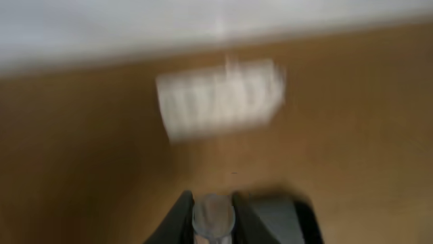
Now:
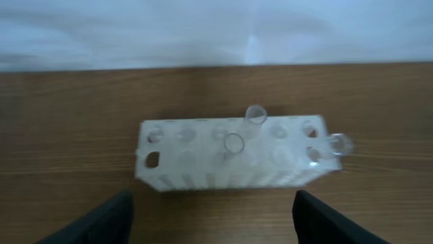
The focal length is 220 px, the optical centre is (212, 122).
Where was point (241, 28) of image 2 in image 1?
[213, 21]
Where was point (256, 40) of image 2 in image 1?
[225, 29]
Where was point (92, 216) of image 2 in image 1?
on the gripper
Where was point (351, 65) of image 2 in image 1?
[294, 41]
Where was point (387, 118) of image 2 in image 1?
[319, 77]
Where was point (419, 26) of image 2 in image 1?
[331, 11]
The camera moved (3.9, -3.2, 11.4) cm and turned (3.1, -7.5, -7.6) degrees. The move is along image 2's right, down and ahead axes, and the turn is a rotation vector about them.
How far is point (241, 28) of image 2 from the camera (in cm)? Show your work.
Match in image 1: (213, 21)
Lens distortion: small
With the camera's turn undone = (213, 21) rotated by (-3.1, 7.5, 7.6) degrees = (254, 37)
Parallax in x = 254 − 241 = 13 px
Pixels from centre = 254 − 212 = 42 px
Depth = (focal length × move right − pixels from centre × move ahead) ÷ parallax = (220 × 3.9 − 42 × 11.4) ÷ 13 = (858 − 478.8) ÷ 13 = 379.2 ÷ 13 = 29.2 cm
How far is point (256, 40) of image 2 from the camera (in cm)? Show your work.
Match in image 1: (225, 29)
Lens distortion: small
With the camera's turn undone = (225, 29) rotated by (-3.1, 7.5, 7.6) degrees = (265, 45)
Parallax in x = 265 − 256 = 9 px, too small to triangulate
Depth by eye ≈ 31.7 cm
